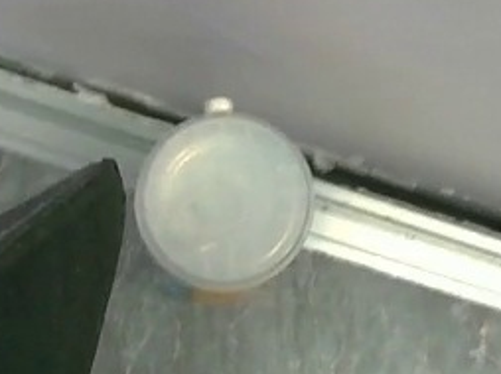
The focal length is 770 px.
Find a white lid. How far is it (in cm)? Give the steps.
Position in the image: (223, 197)
Opposite edges: (161, 265), (287, 140)
Apparent span = √((287 - 161)² + (265 - 140)²) = 177 px
True span ≈ 6.5 cm
Depth = focal length × true span / apparent span = 770 × 6.5 / 177 = 28.3 cm
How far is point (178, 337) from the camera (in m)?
0.401
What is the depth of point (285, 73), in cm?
38.0
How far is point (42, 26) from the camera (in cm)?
40.5
